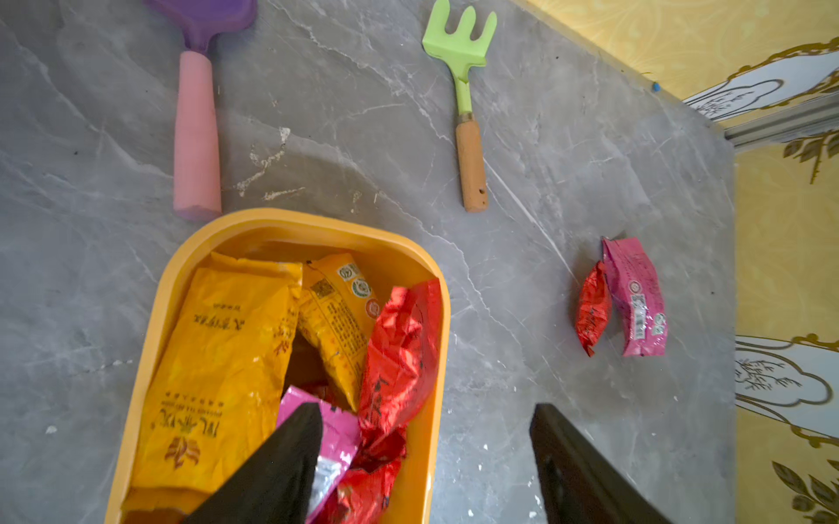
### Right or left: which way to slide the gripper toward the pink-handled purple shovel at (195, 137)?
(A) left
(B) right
A

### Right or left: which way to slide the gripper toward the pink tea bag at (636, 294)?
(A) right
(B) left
A

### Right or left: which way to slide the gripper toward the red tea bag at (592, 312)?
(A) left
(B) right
B

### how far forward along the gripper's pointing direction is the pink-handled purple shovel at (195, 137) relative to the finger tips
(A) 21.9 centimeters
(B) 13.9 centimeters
B

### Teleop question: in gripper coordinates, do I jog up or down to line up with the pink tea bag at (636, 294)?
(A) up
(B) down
B

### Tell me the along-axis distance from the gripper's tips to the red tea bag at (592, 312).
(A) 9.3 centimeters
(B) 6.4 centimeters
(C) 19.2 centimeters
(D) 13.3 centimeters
C

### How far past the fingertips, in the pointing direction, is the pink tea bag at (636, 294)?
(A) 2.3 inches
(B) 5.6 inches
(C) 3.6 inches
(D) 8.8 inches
D

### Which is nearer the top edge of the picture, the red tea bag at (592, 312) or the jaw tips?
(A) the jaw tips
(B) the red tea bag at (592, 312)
B

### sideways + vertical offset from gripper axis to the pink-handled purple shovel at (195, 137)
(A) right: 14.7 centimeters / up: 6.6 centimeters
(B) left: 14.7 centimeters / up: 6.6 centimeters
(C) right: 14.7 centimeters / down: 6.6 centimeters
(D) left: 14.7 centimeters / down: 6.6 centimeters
B

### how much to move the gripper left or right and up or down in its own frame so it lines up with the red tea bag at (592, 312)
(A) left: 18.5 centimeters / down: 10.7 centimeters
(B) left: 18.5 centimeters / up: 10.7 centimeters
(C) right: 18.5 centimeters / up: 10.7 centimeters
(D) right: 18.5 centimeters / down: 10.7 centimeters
D

